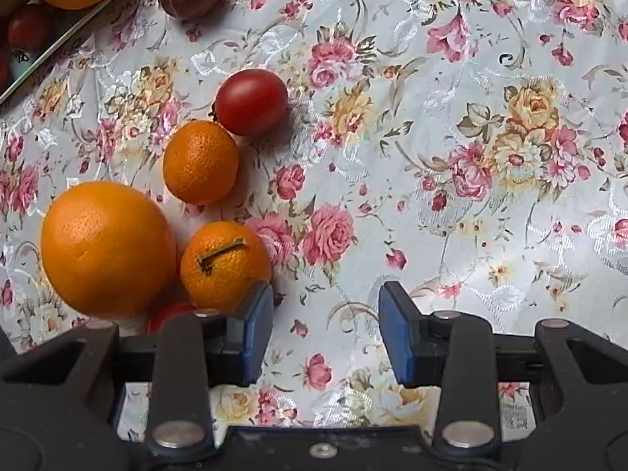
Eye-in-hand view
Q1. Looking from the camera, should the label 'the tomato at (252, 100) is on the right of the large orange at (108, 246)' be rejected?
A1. no

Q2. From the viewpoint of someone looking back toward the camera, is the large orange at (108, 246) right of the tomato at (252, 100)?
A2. yes

